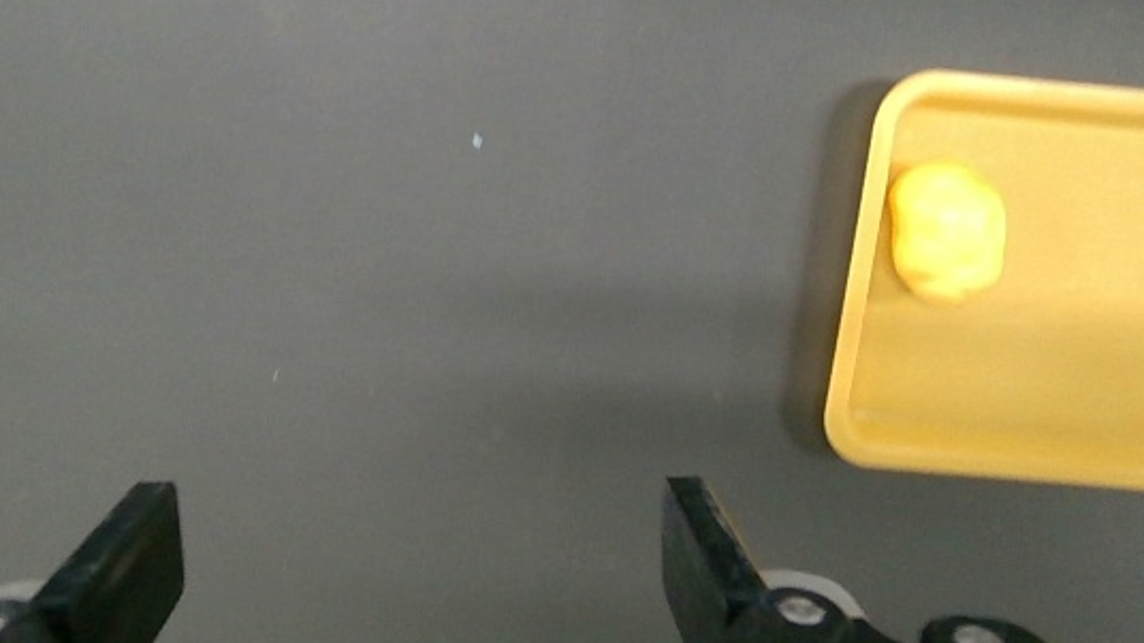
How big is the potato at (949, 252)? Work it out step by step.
Physical span ≈ 9.3 cm
Edges: (942, 160), (954, 303)
Span in the image = √((954 - 942)² + (303 - 160)²) = 144 px
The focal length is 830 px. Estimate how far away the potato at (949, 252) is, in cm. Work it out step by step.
Depth = focal length × physical span / span in the image = 830 × 9.3 / 144 = 53.6 cm
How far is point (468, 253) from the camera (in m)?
0.56
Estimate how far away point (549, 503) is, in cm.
59.4
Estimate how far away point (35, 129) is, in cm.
55.1
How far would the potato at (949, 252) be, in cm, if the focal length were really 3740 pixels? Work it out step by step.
Depth = focal length × physical span / span in the image = 3740 × 9.3 / 144 = 241.5 cm
